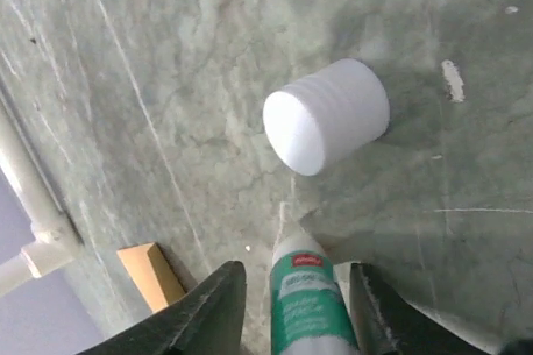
Operator: What distance separates the green label from the camera?
Robot: The picture puts the green label at a depth of 12.2 centimetres.
Operator: What distance separates the white cap at (325, 116) from the camera?
Robot: The picture puts the white cap at (325, 116) at a depth of 10.2 centimetres.
Operator: Estimate the physical length of the white cap at (325, 116) from the picture.
Robot: Tip to tip, the white cap at (325, 116) measures about 2.7 centimetres.
